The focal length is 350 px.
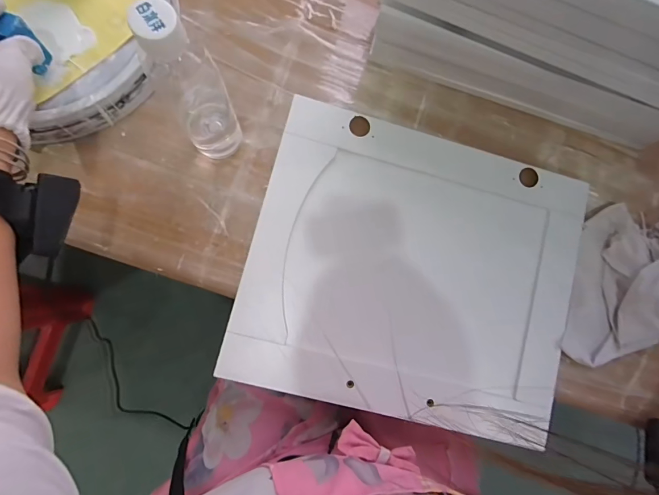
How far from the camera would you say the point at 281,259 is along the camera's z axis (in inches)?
16.06

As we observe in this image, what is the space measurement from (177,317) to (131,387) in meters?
0.227

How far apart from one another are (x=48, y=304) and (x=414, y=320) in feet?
3.718

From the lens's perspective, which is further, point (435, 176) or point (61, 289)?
point (61, 289)

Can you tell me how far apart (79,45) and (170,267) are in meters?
0.262

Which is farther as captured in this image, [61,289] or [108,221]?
[61,289]

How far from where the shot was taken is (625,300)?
15.94 inches

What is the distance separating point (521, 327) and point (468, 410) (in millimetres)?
119

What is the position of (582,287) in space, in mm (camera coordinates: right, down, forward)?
(318, 50, 426)

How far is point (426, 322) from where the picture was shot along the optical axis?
41.7cm

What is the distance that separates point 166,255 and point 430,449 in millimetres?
411

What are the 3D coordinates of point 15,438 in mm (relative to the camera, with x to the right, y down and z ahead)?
(-191, 117, 223)

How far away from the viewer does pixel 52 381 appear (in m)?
1.069

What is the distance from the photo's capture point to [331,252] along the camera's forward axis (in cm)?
41.6

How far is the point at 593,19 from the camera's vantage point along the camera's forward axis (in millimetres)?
300

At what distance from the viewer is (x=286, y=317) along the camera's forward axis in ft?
1.322

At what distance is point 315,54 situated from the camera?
457 mm

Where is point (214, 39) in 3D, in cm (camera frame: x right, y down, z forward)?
(-13.9, -25.3, 44.1)

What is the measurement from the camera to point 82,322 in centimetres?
111.6

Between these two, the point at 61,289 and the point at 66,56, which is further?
the point at 61,289

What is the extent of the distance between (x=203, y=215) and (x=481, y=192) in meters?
0.337
